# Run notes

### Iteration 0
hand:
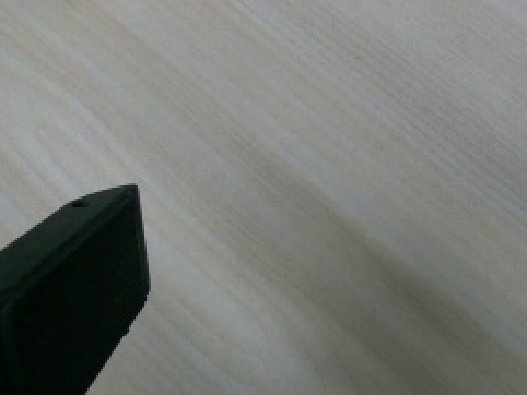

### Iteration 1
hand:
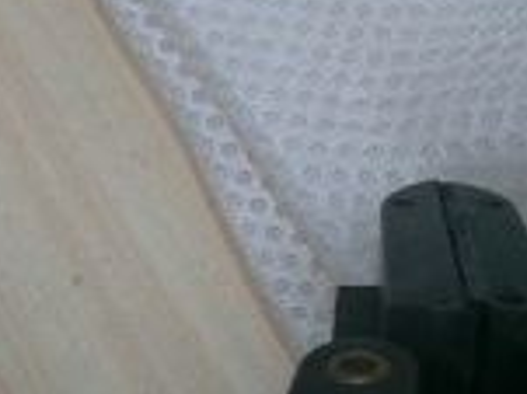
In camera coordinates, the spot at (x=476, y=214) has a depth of 82 millimeters.
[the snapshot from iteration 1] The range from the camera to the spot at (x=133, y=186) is 123 millimeters.
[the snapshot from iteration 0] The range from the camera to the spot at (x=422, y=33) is 143 millimeters.
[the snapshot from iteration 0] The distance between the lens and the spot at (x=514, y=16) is 138 millimeters.
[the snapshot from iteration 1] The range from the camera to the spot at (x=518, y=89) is 101 millimeters.
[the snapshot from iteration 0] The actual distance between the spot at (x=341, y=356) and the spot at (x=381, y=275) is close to 27 millimeters.
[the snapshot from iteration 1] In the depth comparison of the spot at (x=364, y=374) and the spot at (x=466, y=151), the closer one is the spot at (x=364, y=374).
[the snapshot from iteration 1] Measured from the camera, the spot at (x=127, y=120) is 126 millimeters away.
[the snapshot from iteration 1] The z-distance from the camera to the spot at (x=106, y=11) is 130 millimeters.
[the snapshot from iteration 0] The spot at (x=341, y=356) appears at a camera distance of 143 millimeters.
